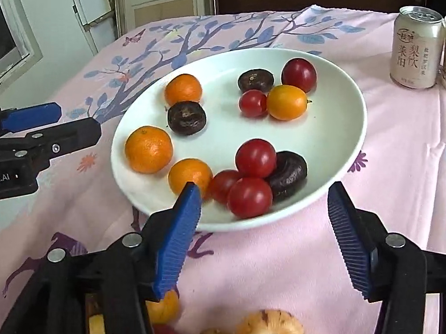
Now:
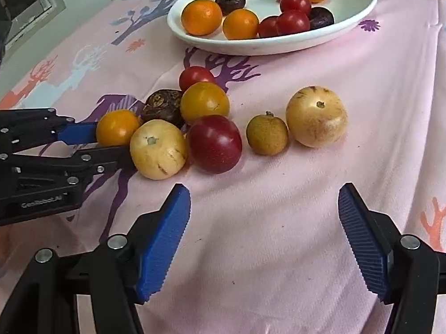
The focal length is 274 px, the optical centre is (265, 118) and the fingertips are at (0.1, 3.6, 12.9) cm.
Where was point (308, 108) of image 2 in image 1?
out of view
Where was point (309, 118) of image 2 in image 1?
out of view
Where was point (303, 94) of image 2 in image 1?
[252, 327]
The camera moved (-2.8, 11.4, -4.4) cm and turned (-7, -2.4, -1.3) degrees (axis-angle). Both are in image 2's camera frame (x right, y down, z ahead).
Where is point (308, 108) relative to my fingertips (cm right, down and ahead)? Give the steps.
Match in image 1: out of view, so can't triangulate
Estimated depth ~ 17.0 cm
Right of the camera = (x - centre x) * depth / focal length = (308 - 265) * 17.0 / 274 = 2.7 cm
Down from the camera = (y - centre y) * depth / focal length = (108 - 118) * 17.0 / 274 = -0.6 cm
Offset = (right, down, depth) - fingertips = (2.7, -0.6, 17.0) - (0.1, 3.6, 12.9) = (2.6, -4.2, 4.1) cm
If I closed now, would that point be between the fingertips? no
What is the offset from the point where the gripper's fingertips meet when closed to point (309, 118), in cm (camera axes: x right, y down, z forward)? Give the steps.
Match in image 1: out of view, so can't triangulate
Estimated depth ~ 16.8 cm
Right of the camera = (x - centre x) * depth / focal length = (309 - 265) * 16.8 / 274 = 2.7 cm
Down from the camera = (y - centre y) * depth / focal length = (118 - 118) * 16.8 / 274 = 0.0 cm
Offset = (right, down, depth) - fingertips = (2.7, 0.0, 16.8) - (0.1, 3.6, 12.9) = (2.6, -3.6, 3.9) cm
If I closed now, would that point be between the fingertips? no
